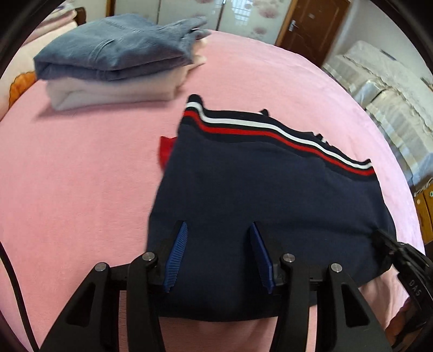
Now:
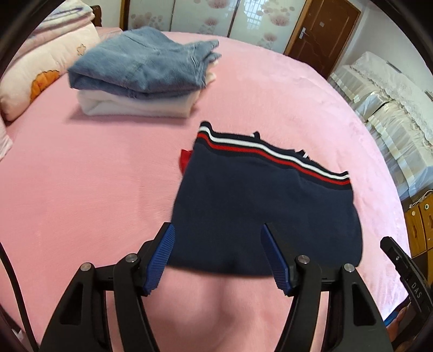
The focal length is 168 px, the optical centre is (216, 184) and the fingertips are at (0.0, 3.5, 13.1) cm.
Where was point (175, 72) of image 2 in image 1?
[152, 39]
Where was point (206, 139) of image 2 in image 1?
[195, 119]
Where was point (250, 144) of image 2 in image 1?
[258, 125]
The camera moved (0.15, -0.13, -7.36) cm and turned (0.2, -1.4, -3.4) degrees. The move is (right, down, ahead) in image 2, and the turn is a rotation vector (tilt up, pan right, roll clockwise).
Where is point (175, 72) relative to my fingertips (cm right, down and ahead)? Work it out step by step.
In image 1: (152, 39)
Lens distortion: too large to triangulate
Depth by eye ~ 20.5 cm
Right of the camera ~ -6.1 cm
Down from the camera ~ -16.8 cm
Offset = (right, down, depth) - fingertips = (-6.1, -16.8, 20.5) - (0.0, 3.5, 13.1) = (-6.1, -20.3, 7.4) cm
Between the fingers? no
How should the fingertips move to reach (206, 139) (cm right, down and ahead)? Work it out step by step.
In image 1: (195, 119)
Lens distortion: too large to triangulate
Depth by eye ~ 22.8 cm
Right of the camera = (x - centre x) * depth / focal length = (206 - 216) * 22.8 / 168 = -1.4 cm
Down from the camera = (y - centre y) * depth / focal length = (139 - 184) * 22.8 / 168 = -6.1 cm
Offset = (right, down, depth) - fingertips = (-1.4, -6.1, 22.8) - (0.0, 3.5, 13.1) = (-1.4, -9.6, 9.7) cm
Between the fingers? no
